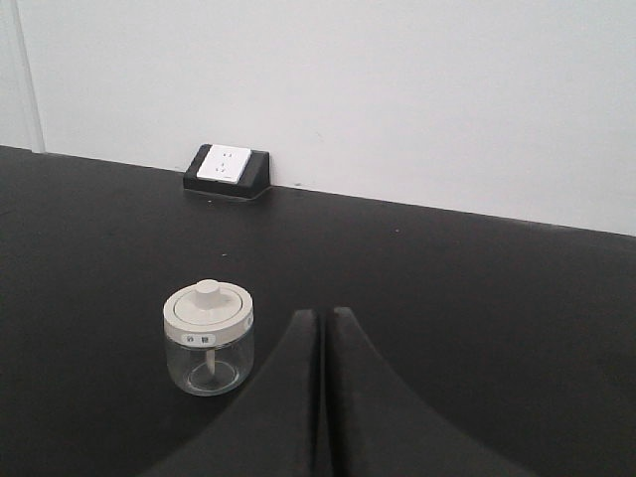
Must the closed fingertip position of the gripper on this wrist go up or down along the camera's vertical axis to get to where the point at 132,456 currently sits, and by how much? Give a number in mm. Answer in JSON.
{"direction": "down", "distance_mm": 161}

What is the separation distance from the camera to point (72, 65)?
104.7 cm

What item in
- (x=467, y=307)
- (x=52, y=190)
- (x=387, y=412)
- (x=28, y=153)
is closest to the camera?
(x=387, y=412)

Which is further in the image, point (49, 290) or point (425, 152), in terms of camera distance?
point (425, 152)

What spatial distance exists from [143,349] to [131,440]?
0.400 feet

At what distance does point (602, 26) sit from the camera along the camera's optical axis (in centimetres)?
71.8

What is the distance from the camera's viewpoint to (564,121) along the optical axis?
0.79 meters

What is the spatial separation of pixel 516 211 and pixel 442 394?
484 millimetres

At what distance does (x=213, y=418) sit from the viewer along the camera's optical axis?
0.44 meters

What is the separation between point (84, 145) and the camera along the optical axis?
1.12 m

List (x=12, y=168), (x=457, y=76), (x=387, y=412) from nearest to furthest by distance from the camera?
(x=387, y=412) < (x=457, y=76) < (x=12, y=168)

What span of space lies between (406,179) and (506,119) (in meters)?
0.19

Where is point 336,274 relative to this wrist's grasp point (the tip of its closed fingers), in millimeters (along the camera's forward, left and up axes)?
(556, -24, -44)

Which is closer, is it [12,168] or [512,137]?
[512,137]

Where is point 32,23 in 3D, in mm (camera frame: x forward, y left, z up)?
(1040, 601, 416)

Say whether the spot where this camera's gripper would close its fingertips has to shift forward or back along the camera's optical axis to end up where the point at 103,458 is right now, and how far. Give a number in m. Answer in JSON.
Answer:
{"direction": "forward", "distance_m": 0.278}

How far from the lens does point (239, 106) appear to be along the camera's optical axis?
0.96 m

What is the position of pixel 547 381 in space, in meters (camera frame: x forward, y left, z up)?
(0.498, -0.229, -0.161)

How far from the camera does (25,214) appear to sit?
2.734ft

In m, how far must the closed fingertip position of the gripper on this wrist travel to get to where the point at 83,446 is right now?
0.38

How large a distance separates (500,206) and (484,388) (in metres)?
0.46

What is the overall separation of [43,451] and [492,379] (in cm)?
41.1

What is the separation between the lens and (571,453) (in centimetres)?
41.7

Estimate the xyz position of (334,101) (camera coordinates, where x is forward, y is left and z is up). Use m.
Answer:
(0.892, -0.029, 0.217)

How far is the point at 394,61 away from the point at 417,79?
50mm

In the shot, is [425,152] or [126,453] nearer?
[126,453]

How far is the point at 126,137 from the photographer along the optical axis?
1074 millimetres
